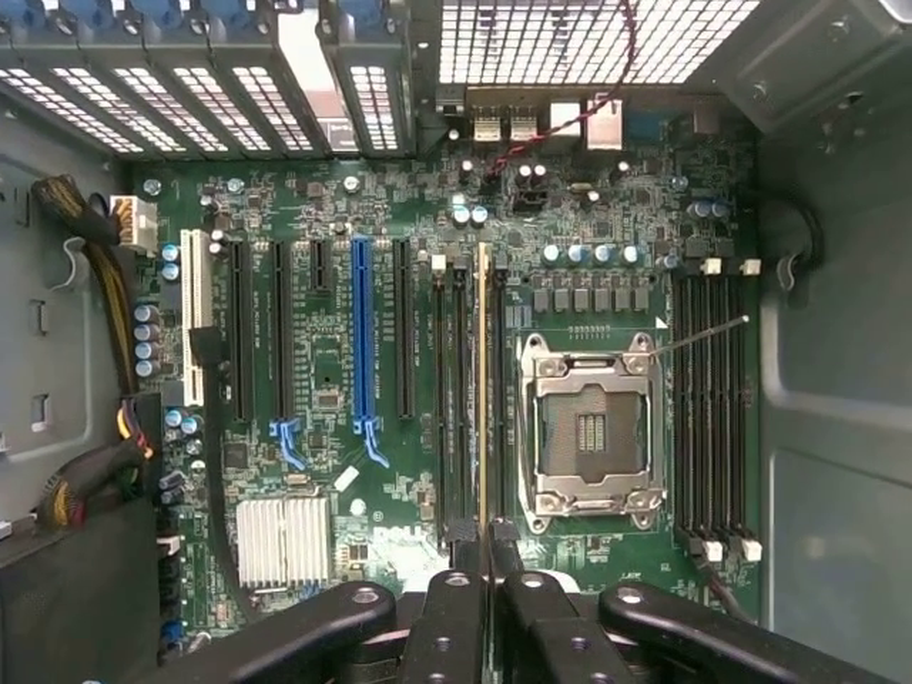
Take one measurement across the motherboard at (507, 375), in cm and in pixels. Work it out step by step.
Physical size ~ 30.9 cm
Edges: (158, 391), (757, 364)
Size in pixels = sqrt((757 - 158)**2 + (391 - 364)**2) = 600 px
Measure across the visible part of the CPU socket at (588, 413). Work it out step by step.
Physical size ~ 8.3 cm
Edges: (587, 352), (592, 514)
Size in pixels = sqrt((592 - 587)**2 + (514 - 352)**2) = 162 px
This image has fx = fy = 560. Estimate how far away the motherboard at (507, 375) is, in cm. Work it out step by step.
Distance = focal length * physical size / size in pixels = 560 * 30.9 / 600 = 28.8 cm
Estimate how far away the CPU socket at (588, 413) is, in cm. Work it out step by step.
Distance = focal length * physical size / size in pixels = 560 * 8.3 / 162 = 28.7 cm
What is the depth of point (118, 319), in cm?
27.0
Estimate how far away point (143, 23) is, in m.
0.17
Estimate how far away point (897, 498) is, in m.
0.21
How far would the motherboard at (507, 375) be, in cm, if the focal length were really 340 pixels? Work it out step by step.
Distance = focal length * physical size / size in pixels = 340 * 30.9 / 600 = 17.5 cm
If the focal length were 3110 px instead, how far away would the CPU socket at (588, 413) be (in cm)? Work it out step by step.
Distance = focal length * physical size / size in pixels = 3110 * 8.3 / 162 = 159.3 cm
